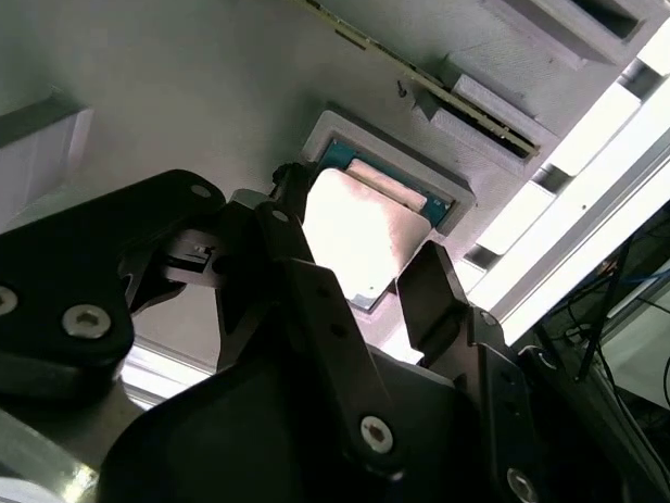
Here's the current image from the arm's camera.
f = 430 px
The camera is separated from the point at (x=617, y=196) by 16 cm.
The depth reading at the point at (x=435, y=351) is 12 cm.
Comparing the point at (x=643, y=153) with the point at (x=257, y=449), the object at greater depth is the point at (x=643, y=153).
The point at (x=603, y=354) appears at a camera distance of 115 cm.
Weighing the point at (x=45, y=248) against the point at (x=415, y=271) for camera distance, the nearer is the point at (x=45, y=248).
